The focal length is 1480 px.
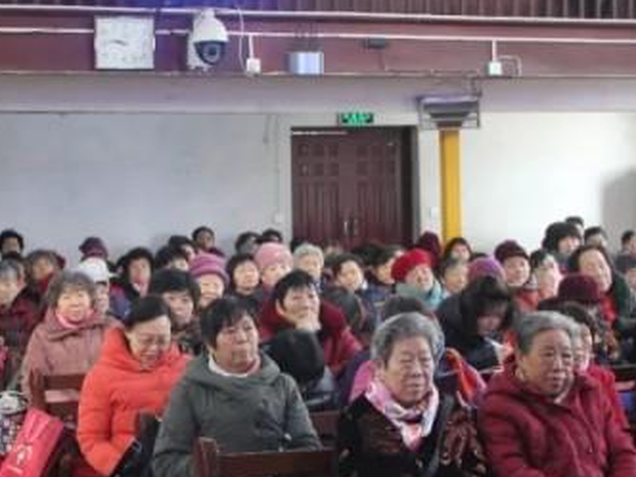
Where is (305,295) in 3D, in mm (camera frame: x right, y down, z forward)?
(-52, 239, 6141)

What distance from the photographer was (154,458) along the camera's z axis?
180 inches

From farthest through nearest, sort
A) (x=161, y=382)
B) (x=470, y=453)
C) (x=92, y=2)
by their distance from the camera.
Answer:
(x=92, y=2), (x=161, y=382), (x=470, y=453)

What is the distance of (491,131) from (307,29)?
530 cm

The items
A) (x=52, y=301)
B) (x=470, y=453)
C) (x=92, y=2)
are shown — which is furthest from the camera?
(x=92, y=2)

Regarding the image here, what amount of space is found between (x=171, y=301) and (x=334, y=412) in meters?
1.32

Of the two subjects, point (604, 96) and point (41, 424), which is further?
point (604, 96)

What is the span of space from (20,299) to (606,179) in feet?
31.1

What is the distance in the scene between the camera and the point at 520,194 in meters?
15.6

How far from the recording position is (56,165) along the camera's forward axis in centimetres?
1393

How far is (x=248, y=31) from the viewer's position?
10369mm

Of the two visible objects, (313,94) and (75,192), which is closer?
(313,94)

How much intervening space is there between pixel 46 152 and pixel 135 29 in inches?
164

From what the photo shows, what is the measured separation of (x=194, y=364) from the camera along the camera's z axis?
4.65 meters

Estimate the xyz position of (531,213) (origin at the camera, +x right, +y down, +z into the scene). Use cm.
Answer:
(226, -26, 1569)

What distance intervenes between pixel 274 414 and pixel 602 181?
39.0 ft

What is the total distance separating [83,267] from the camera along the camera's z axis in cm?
763

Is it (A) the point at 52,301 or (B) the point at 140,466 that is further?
(A) the point at 52,301

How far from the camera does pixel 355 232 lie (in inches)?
591

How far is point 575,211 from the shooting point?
1586 centimetres

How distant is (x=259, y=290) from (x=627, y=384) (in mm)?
3023

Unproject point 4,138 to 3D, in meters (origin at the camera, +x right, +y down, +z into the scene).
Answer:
(-2.90, -0.92, 13.75)

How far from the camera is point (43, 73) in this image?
10028 millimetres
